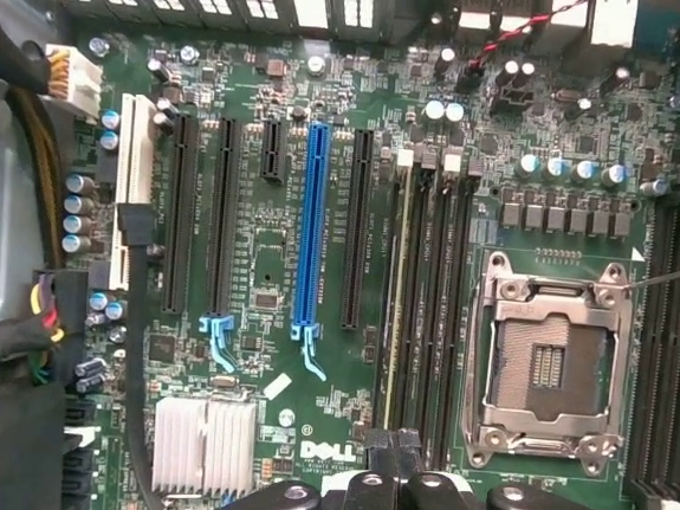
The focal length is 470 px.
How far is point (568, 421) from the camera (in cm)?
21.7
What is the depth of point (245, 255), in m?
0.218
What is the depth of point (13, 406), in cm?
16.9
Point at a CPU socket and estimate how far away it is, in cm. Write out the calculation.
Pixel: (548, 337)
Opposite edges: (539, 455), (554, 278)
Apparent size = sqrt((554 - 539)^2 + (455 - 278)^2) = 178 px
True size: about 8.4 cm
Depth = focal length * true size / apparent size = 470 * 8.4 / 178 = 22.2 cm
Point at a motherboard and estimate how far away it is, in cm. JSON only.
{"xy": [358, 160], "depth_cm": 20.8}
